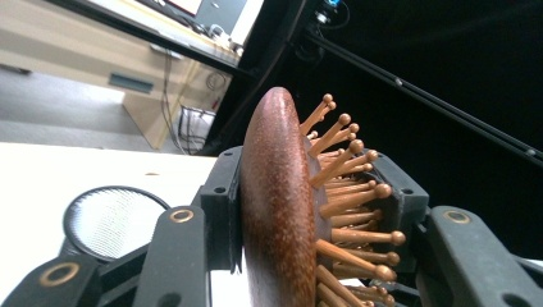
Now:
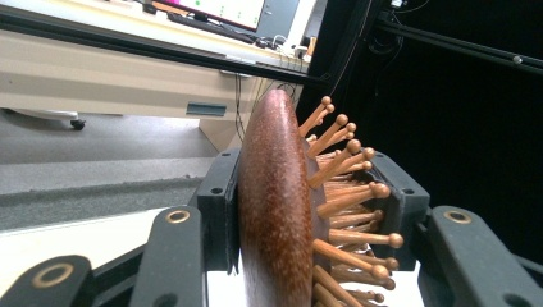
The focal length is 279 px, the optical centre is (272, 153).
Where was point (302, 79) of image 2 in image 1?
[234, 71]
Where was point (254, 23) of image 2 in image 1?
[194, 9]
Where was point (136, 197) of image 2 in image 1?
hidden
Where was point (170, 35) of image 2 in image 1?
out of view
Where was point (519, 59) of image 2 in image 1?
[399, 82]
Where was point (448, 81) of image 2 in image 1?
[353, 92]
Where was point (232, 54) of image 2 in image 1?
[166, 32]
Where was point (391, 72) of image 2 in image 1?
[311, 78]
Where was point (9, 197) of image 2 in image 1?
out of view
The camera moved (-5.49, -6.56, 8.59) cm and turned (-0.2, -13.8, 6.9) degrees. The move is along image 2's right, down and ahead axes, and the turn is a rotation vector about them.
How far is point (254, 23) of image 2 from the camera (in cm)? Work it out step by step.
In image 1: (194, 9)
Lens distortion: small
With the camera's turn undone = (194, 9) rotated by (0.2, 13.8, -6.9) degrees = (247, 20)
Parallax in x = 247 - 254 = -7 px, too small to triangulate
Estimated depth: about 162.9 cm
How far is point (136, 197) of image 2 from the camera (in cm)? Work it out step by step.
In image 1: hidden, so can't triangulate
Estimated depth: about 126.1 cm
